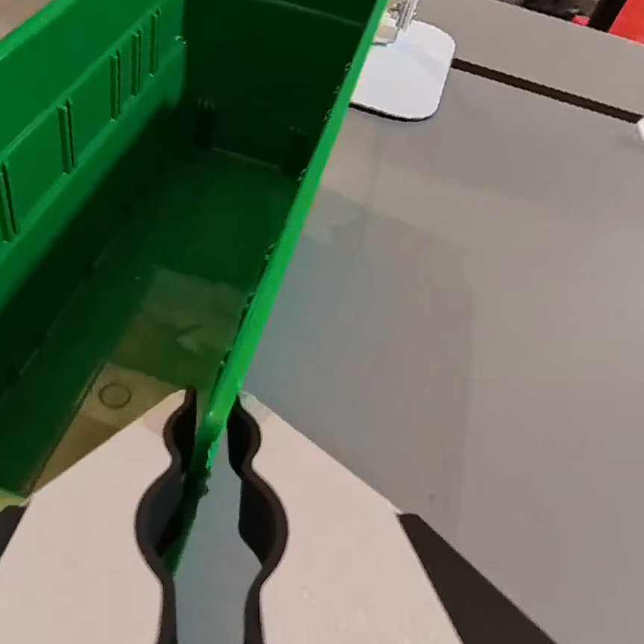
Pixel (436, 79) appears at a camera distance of 50.3 cm.
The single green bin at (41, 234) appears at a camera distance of 21.5 cm.
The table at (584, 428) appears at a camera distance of 28.4 cm.
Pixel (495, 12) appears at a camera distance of 64.4 cm.
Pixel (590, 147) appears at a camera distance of 49.1 cm.
